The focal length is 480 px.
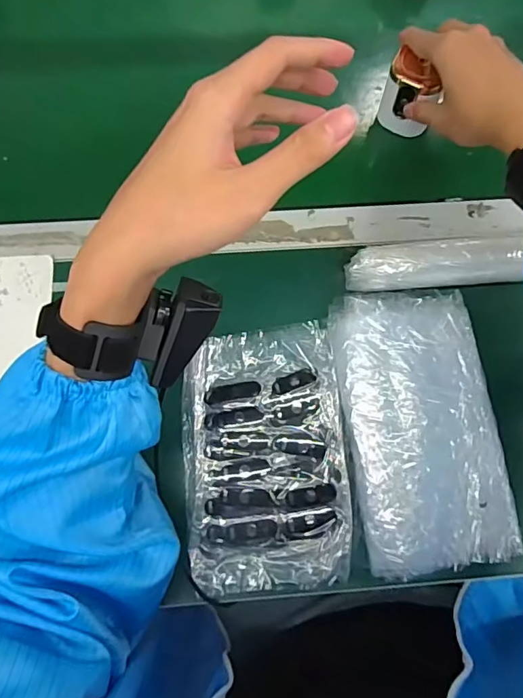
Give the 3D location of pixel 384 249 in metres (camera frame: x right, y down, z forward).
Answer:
(0.110, -0.089, 0.420)

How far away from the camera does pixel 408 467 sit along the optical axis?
0.390 m

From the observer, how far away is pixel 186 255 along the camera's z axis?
237 mm

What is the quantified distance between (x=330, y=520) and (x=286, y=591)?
0.064 metres

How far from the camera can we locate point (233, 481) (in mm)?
407

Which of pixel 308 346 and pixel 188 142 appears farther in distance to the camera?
pixel 308 346

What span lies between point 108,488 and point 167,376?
74mm

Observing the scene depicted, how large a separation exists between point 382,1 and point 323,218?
0.327 m

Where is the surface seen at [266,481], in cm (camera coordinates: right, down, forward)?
(0.5, 10.8, 40.4)

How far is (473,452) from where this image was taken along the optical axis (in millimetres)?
396

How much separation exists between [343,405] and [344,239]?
0.164 m

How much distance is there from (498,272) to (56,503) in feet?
1.265

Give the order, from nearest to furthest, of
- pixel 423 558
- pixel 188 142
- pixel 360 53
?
pixel 188 142 → pixel 423 558 → pixel 360 53

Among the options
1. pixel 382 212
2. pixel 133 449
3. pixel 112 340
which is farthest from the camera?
pixel 382 212

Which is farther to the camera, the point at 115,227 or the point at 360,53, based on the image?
the point at 360,53

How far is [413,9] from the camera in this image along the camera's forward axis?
55.2 cm

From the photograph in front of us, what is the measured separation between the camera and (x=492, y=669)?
380 millimetres

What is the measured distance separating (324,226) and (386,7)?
33.3cm

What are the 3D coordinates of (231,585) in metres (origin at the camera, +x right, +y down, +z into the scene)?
(-0.023, 0.185, 0.396)

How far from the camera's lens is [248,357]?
0.425m

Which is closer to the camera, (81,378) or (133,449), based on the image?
(81,378)

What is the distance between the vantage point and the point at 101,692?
1.044 ft

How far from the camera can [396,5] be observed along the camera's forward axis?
0.554 metres
